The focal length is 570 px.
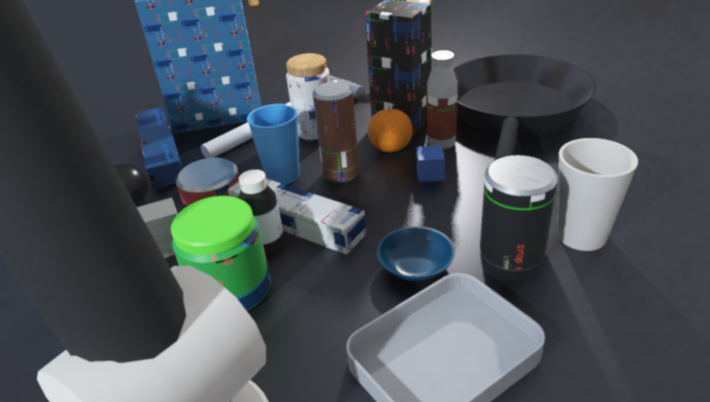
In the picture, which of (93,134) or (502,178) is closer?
(93,134)

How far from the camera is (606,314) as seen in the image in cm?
57.1

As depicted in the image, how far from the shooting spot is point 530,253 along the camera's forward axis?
61.3cm

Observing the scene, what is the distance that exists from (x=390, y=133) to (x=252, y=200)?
0.259 metres

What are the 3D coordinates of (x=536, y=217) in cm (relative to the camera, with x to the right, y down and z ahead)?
(18.7, 1.7, 58.4)

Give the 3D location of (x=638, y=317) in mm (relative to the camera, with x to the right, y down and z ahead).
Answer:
(283, 116, 565)

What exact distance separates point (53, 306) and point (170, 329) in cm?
7.0

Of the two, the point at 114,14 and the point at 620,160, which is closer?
the point at 620,160

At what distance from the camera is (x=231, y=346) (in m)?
0.392

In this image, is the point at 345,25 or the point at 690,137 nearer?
the point at 690,137

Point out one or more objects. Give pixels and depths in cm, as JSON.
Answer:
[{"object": "box", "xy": [316, 217], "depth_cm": 67.7}, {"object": "bowl", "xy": [415, 252], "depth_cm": 66.3}, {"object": "cup", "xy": [591, 193], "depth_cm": 59.5}, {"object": "jar", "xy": [301, 89], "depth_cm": 84.8}]

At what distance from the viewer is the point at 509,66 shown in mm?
1015

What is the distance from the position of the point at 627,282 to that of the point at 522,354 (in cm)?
16.0

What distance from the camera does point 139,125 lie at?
0.916 meters

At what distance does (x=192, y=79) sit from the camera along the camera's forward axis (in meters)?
0.915

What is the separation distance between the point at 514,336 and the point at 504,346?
1.7 centimetres

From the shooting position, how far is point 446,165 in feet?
2.682

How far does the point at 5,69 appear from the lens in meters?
0.289
